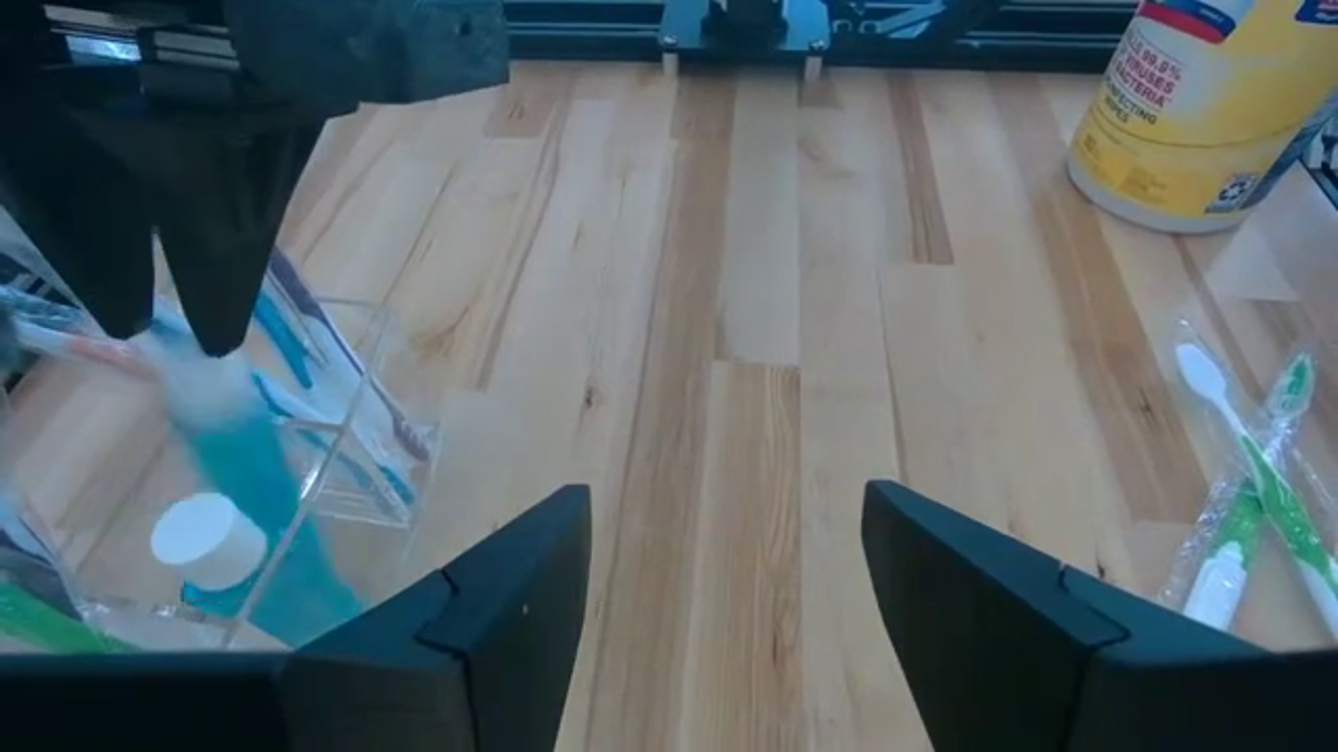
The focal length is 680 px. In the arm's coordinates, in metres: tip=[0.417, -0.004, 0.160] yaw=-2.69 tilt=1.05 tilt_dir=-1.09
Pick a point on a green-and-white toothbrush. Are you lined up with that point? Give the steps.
Green-and-white toothbrush: pixel (1280, 502)
Where the gripper would land if lowered straight down: (724, 743)
Offset right in the picture ≈ 0.232 m
Offset up in the picture ≈ 0.084 m
Picture right, in the arm's axes = (cos(yaw), sin(yaw)) = (cos(-2.69), sin(-2.69)) = (-0.900, -0.436)
Picture up, in the arm's axes = (-sin(yaw), cos(yaw)) = (0.436, -0.900)
Move = offset right * picture right + offset up * picture up = 0.232 * (-0.900, -0.436) + 0.084 * (0.436, -0.900) = (-0.172, -0.177) m
Goal = tip + move = (0.417, -0.004) + (-0.172, -0.177) = (0.245, -0.181) m
Length of the move = sqrt((-0.172)^2 + (-0.177)^2) = 0.247 m
Lined up (within 0.02 m)? 0.247 >= 0.02, so no
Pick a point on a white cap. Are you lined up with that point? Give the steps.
White cap: pixel (205, 542)
Where the gripper would land if lowered straight down: (724, 743)
Offset right in the picture ≈ -0.149 m
Offset up in the picture ≈ 0.032 m
Picture right, in the arm's axes = (cos(yaw), sin(yaw)) = (cos(-2.69), sin(-2.69)) = (-0.900, -0.436)
Picture up, in the arm's axes = (-sin(yaw), cos(yaw)) = (0.436, -0.900)
Move = offset right * picture right + offset up * picture up = -0.149 * (-0.900, -0.436) + 0.032 * (0.436, -0.900) = (0.148, 0.036) m
Goal = tip + move = (0.417, -0.004) + (0.148, 0.036) = (0.565, 0.032) m
Length of the move = sqrt(0.148^2 + 0.036^2) = 0.152 m
Lined up (within 0.02 m)? 0.152 >= 0.02, so no
